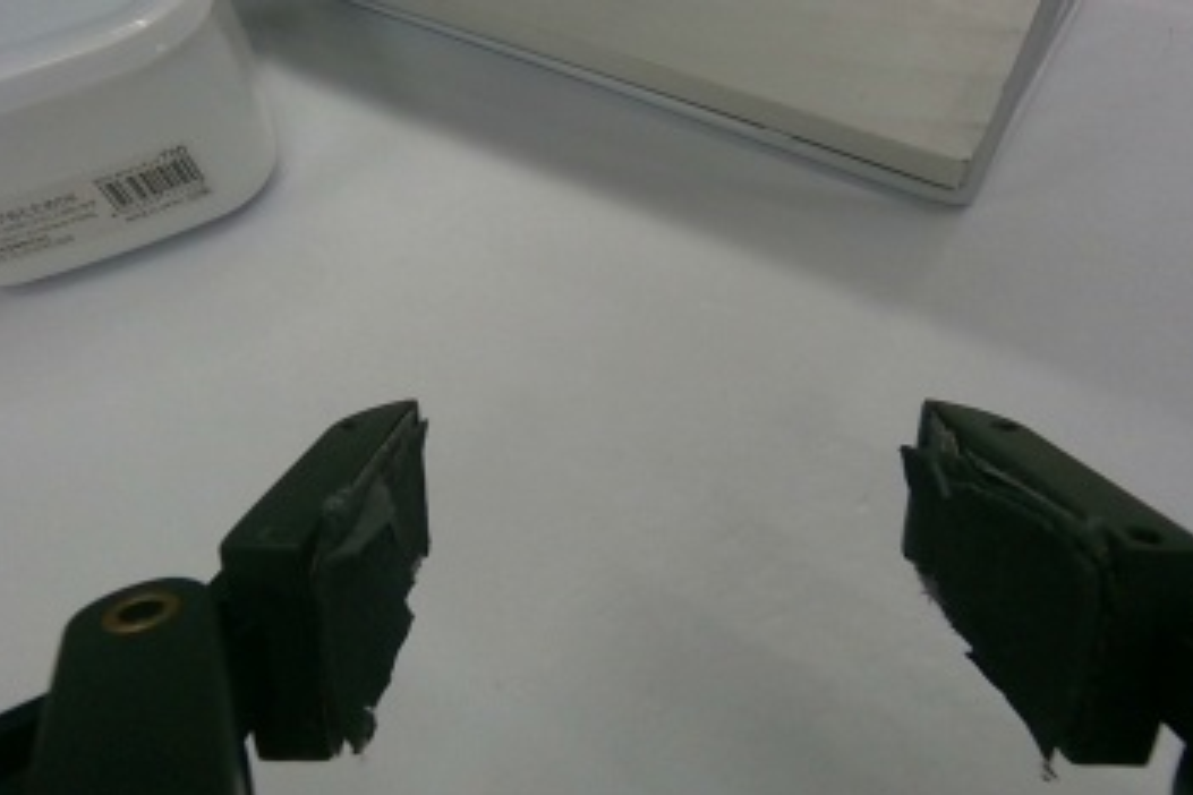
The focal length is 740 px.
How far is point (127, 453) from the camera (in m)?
0.192
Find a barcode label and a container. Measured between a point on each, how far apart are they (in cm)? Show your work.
Barcode label: pixel (168, 178), depth ~ 21.1 cm
Container: pixel (83, 134), depth ~ 19.1 cm
Offset in the image plane ~ 1.2 cm
Depth offset = 21.1 - 19.1 = 2.0 cm
Total distance = sqrt(offset in the image plane**2 + depth offset**2) = sqrt(1.2**2 + 2.0**2) = 2.3 cm
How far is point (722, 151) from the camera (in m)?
0.234
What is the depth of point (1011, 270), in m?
0.201
